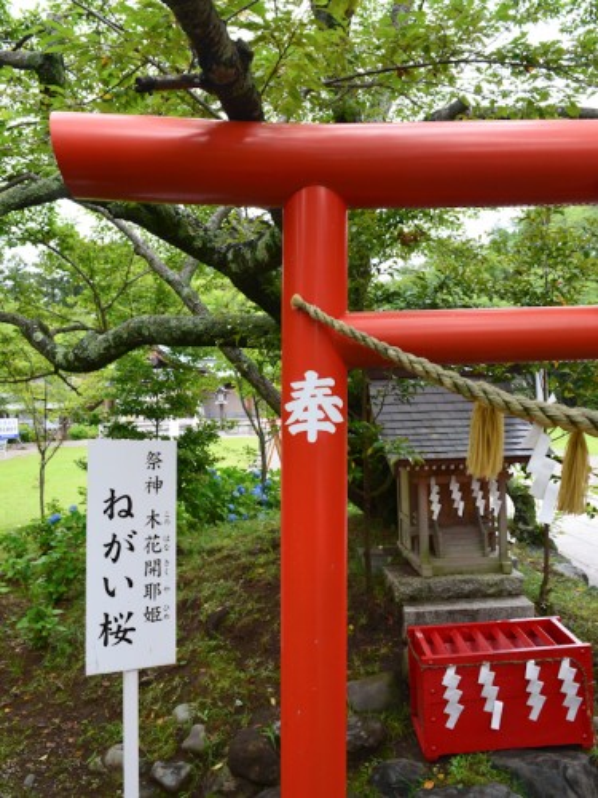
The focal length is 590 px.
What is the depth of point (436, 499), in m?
4.10
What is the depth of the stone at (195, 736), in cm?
358.6
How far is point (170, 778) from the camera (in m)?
3.37
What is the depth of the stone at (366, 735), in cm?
343.4
